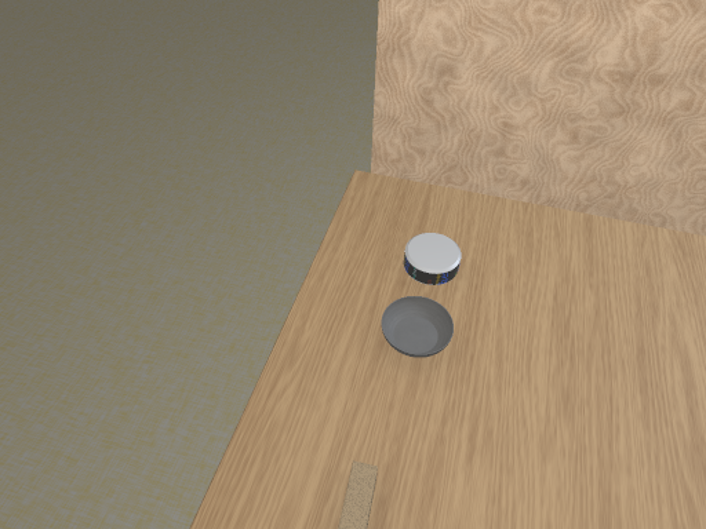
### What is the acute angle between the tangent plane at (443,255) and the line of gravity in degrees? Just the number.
90

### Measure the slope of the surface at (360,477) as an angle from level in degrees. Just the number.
0

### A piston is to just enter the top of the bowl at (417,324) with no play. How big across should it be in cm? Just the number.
9.6

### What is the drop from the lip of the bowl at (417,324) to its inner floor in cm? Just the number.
2.5

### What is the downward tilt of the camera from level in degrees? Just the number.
48

